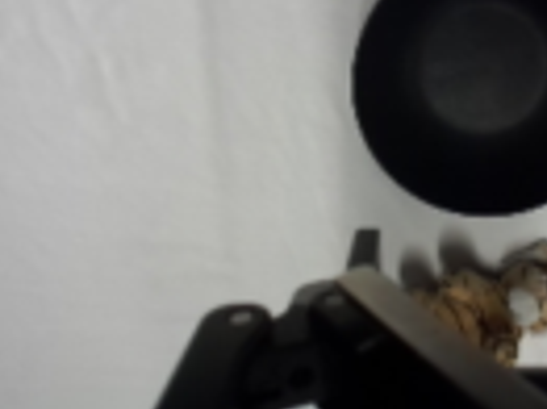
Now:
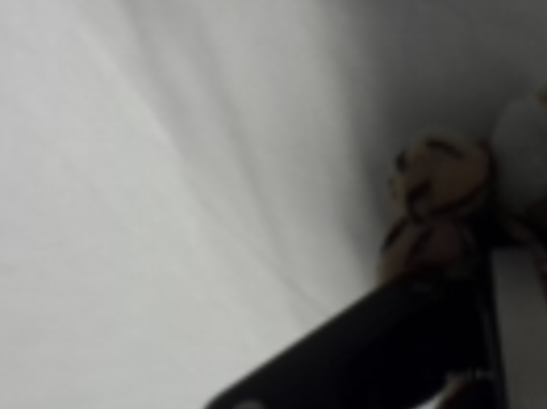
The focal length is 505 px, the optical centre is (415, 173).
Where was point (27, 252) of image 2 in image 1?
[245, 272]
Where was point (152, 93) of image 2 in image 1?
[337, 222]
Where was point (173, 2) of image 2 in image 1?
[361, 190]
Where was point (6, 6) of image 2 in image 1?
[284, 171]
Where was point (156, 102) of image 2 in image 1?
[337, 226]
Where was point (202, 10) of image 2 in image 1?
[373, 196]
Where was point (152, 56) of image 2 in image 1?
[343, 208]
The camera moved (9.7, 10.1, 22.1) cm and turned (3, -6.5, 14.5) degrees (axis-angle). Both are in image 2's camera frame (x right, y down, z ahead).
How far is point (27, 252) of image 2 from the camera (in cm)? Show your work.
Same point in image 1: (245, 272)
Lens distortion: small
Without the rotation = (245, 272) rotated by (-3, 6.5, -14.5) degrees = (337, 328)
Shift in x = 337 - 27 = 310 px
Pixels from centre = 337 - 415 = -78 px
Depth = (focal length * move right - pixels from centre * move ahead) / shift = (505 * 9.7 - (-78) * 22.1) / 310 = (4898.5 - (-1723.8)) / 310 = 6622.3 / 310 = 21.4 cm
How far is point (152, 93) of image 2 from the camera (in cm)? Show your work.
Same point in image 1: (337, 222)
Lens distortion: small
Without the rotation = (337, 222) rotated by (-3, 6.5, -14.5) degrees = (412, 259)
Shift in x = 412 - 152 = 260 px
Pixels from centre = 412 - 415 = -3 px
Depth = (focal length * move right - pixels from centre * move ahead) / shift = (505 * 9.7 - (-3) * 22.1) / 260 = (4898.5 - (-66.3)) / 260 = 4964.8 / 260 = 19.1 cm
